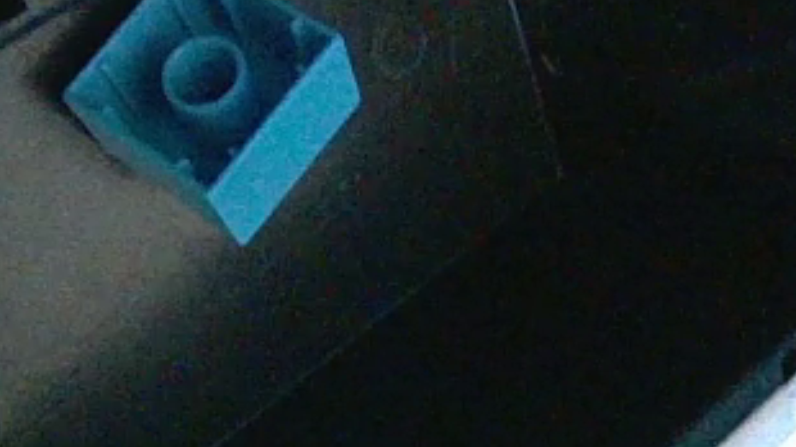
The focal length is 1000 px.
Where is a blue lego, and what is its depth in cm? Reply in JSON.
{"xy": [219, 88], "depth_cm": 16.0}
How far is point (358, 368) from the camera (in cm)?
20.6
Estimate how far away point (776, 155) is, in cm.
17.8
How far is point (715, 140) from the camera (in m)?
0.187
